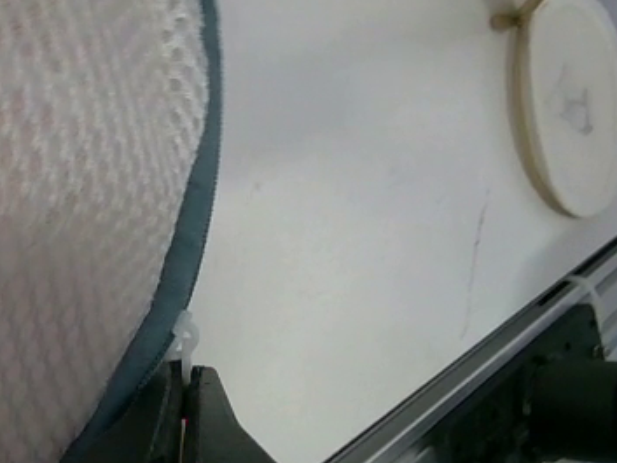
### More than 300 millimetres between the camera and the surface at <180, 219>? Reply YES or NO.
NO

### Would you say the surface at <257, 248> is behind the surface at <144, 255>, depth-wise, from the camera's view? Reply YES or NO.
YES

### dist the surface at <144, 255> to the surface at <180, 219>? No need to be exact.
10 millimetres

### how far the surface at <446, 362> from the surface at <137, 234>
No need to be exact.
313 millimetres

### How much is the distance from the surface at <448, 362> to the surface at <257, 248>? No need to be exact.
157 millimetres

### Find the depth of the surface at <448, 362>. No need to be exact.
408 millimetres

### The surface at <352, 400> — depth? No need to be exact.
348 millimetres

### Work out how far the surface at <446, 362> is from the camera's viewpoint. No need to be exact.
408 millimetres

